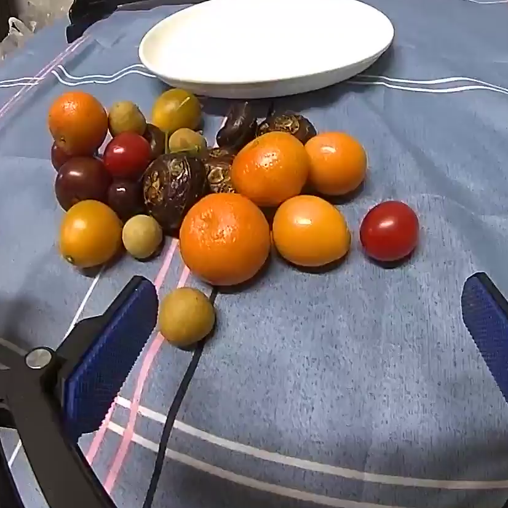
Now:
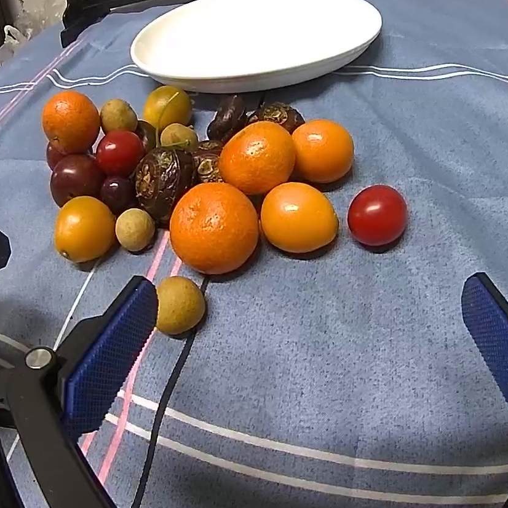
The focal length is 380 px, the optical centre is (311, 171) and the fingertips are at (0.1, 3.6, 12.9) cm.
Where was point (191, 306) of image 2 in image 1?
[200, 318]
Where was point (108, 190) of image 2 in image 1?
[115, 195]
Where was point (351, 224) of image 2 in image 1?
[363, 239]
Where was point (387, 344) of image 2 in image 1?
[397, 360]
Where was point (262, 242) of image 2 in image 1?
[274, 255]
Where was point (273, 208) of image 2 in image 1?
[285, 221]
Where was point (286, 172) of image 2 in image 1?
[299, 184]
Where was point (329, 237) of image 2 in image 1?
[340, 251]
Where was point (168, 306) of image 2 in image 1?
[177, 317]
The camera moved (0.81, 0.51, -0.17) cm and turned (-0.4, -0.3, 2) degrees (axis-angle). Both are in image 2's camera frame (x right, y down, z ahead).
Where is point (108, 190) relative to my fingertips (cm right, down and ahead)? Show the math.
Same point in image 1: (115, 195)
Lens distortion: too large to triangulate
Depth by eye ~ 20.8 cm
Right of the camera ~ -12.4 cm
Down from the camera ~ 1.2 cm
From the fingertips = (right, down, depth) - fingertips = (-12.4, 1.2, 20.8) - (0.1, 3.6, 12.9) = (-12.5, -2.4, 7.9) cm
If I closed now, would that point be between the fingertips? no
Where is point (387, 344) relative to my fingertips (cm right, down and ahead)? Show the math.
Same point in image 1: (397, 360)
Lens distortion: too large to triangulate
Depth by eye ~ 15.1 cm
Right of the camera ~ 3.3 cm
Down from the camera ~ 7.5 cm
From the fingertips = (right, down, depth) - fingertips = (3.3, 7.5, 15.1) - (0.1, 3.6, 12.9) = (3.2, 3.9, 2.2) cm
If I closed now, would that point be between the fingertips? no
